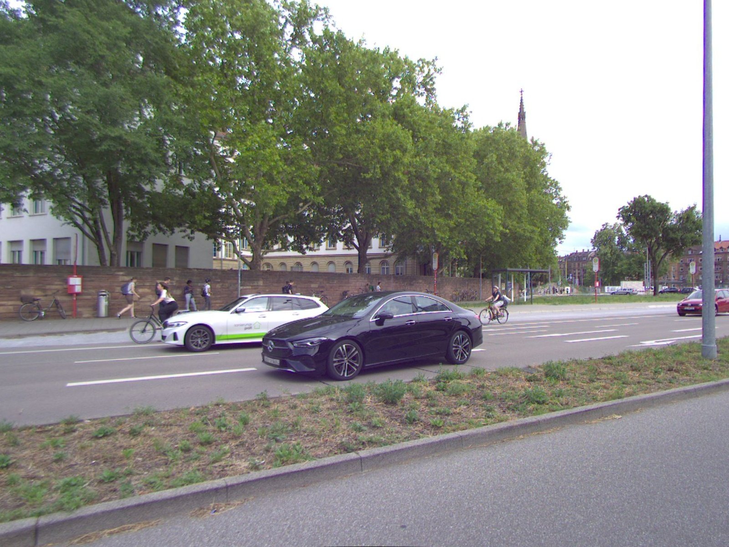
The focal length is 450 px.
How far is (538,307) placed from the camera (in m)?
28.1

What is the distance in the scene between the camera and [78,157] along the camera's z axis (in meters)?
20.1

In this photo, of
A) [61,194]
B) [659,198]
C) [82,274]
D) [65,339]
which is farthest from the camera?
[659,198]

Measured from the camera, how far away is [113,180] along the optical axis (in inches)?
820

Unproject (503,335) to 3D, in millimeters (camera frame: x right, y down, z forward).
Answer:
(4262, 1823, 13601)

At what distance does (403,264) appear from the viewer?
208ft

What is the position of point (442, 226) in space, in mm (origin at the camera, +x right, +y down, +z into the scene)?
(5292, -3044, 30087)

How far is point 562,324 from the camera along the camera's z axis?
56.2 ft

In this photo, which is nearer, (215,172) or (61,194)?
(61,194)

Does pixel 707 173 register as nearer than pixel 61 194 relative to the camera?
Yes

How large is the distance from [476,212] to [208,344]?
23.9 metres

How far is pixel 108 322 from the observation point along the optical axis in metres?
17.1

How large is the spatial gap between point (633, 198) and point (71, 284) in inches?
2049

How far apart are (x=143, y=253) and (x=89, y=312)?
1113 centimetres

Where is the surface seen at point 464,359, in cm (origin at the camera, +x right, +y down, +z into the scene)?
(202, 165, 891)

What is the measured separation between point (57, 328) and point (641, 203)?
172 feet

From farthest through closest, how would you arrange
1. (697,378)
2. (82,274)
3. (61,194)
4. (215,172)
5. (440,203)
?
(440,203)
(215,172)
(82,274)
(61,194)
(697,378)

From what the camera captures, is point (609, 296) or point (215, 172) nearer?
point (215, 172)

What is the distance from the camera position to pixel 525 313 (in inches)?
960

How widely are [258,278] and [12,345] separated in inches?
559

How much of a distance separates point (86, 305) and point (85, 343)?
908cm

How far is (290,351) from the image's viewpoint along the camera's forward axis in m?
7.55

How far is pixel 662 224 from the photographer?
157 feet
